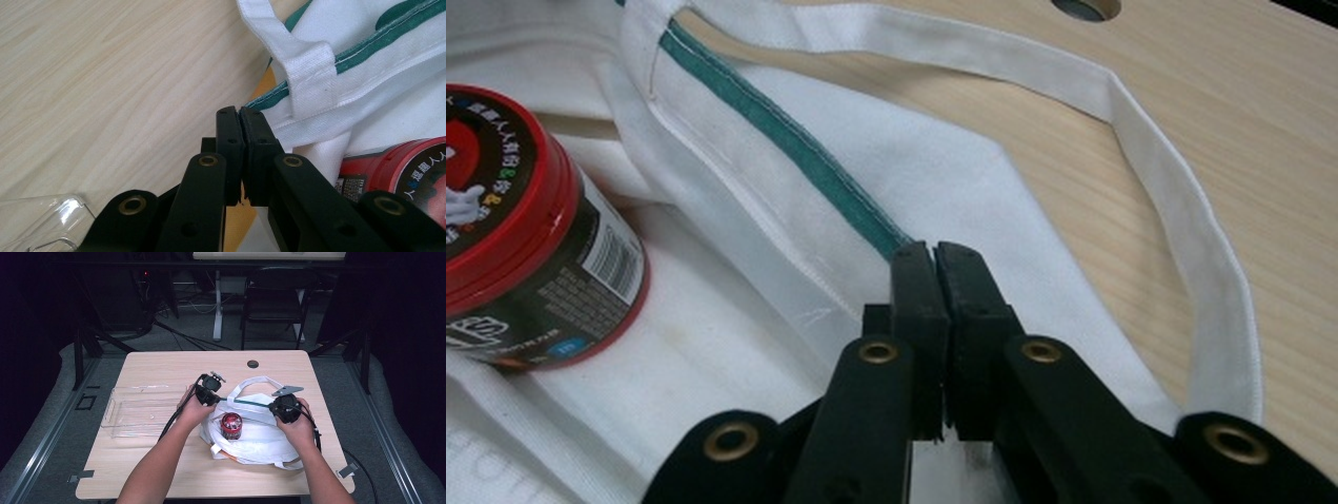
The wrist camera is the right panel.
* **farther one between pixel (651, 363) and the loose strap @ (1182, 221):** the loose strap @ (1182, 221)
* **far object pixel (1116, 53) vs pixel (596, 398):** pixel (1116, 53)
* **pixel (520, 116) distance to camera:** 120 mm
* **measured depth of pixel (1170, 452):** 57 mm
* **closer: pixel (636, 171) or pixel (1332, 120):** pixel (636, 171)
